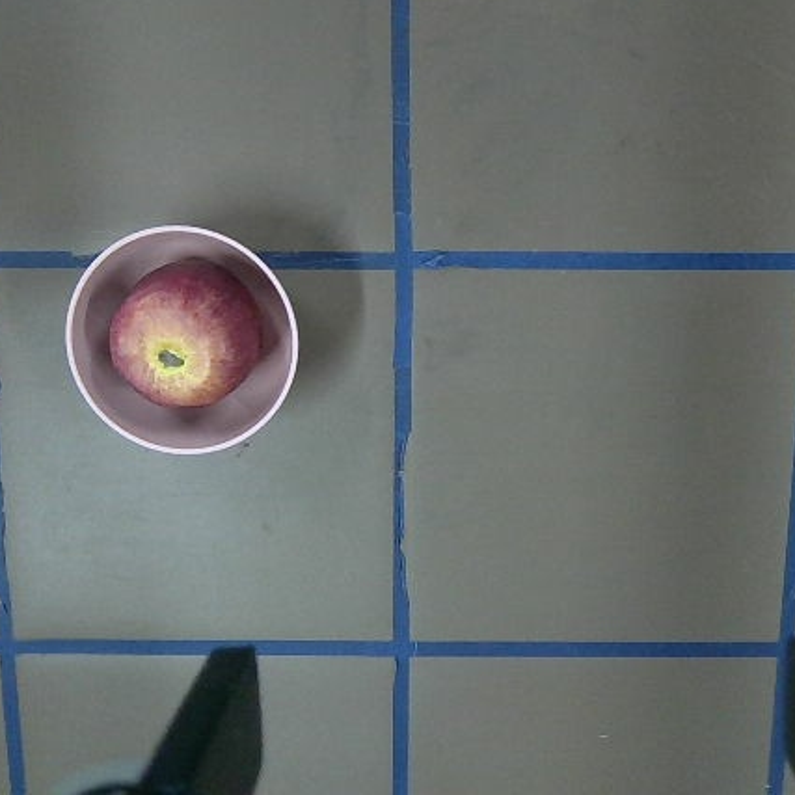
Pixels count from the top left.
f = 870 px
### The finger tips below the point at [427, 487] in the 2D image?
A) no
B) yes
B) yes

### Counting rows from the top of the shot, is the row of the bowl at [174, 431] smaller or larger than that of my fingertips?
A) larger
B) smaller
B) smaller

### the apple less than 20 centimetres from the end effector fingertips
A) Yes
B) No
B) No

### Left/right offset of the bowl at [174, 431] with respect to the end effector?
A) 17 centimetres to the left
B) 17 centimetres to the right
A) 17 centimetres to the left

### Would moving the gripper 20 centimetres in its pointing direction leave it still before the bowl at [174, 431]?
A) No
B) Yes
B) Yes

